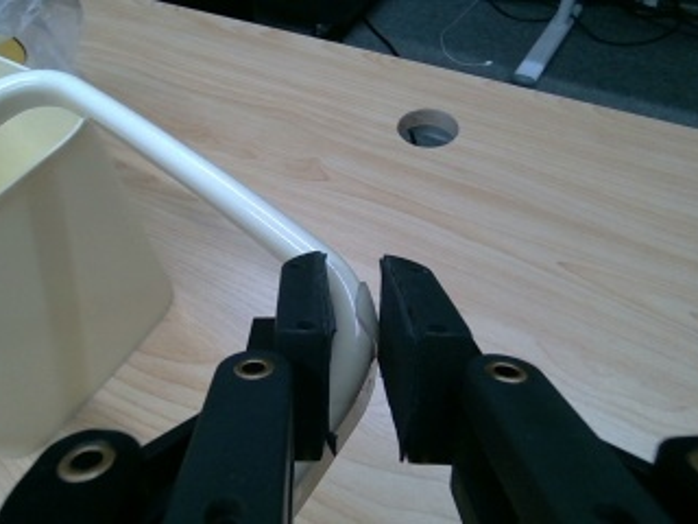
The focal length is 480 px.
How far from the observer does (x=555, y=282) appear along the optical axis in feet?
1.016

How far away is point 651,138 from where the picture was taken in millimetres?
385

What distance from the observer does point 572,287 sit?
0.307 m

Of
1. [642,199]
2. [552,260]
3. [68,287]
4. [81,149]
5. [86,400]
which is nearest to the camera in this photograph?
[81,149]

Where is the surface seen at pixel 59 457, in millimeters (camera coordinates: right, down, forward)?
(-35, 24, 54)

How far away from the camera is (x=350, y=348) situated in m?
0.093

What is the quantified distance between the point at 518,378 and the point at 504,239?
0.275 m

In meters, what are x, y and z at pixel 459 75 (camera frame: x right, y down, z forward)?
(0.100, -0.171, 0.443)

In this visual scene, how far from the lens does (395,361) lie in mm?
86

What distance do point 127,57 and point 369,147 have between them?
0.298 m

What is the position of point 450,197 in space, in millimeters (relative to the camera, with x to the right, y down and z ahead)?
(73, -47, 354)

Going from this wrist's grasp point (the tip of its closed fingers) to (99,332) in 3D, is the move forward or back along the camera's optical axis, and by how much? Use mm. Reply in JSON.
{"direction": "forward", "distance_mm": 137}

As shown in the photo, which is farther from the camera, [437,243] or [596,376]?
[437,243]

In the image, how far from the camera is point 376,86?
43.8cm

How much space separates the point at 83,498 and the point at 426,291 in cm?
6.1

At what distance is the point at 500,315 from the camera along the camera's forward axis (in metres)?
0.297

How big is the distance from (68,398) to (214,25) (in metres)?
0.434

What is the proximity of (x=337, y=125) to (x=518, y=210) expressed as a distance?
0.165m

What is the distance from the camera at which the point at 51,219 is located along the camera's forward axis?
19.1 centimetres

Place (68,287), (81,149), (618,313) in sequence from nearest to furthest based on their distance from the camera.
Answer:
(81,149)
(68,287)
(618,313)

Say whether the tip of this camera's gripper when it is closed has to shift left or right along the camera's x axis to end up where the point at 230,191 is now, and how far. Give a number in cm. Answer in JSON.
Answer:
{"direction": "left", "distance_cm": 3.0}

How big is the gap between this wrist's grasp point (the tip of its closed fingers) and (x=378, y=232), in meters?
0.227

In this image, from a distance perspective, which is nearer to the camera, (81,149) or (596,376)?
(81,149)

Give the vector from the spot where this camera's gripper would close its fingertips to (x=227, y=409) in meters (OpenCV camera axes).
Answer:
(-0.016, 0.013, -0.052)

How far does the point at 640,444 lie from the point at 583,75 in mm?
1508

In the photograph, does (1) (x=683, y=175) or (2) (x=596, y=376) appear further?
(1) (x=683, y=175)

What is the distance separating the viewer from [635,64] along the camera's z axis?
1.508m
